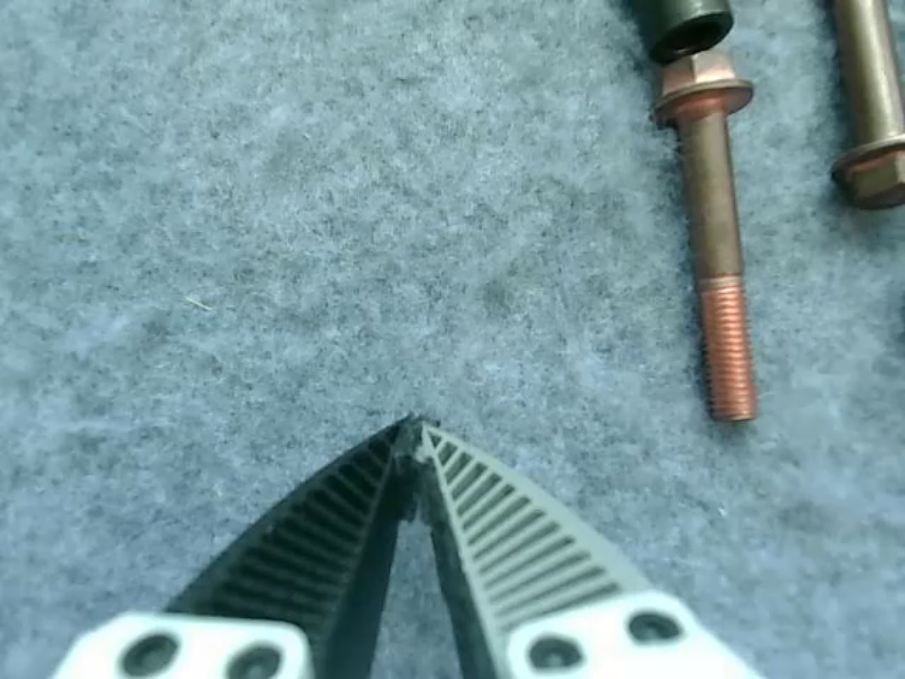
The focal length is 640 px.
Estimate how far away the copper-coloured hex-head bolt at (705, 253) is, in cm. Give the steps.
Physical span ~ 6.3 cm
Edge pixels: (702, 53), (707, 367)
Span in pixels = sqrt((707 - 702)**2 + (367 - 53)**2) = 314 px
Distance = focal length * physical span / span in pixels = 640 * 6.3 / 314 = 12.8 cm
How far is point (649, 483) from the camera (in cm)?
13.4
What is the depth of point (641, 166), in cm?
14.1
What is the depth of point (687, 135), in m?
0.133
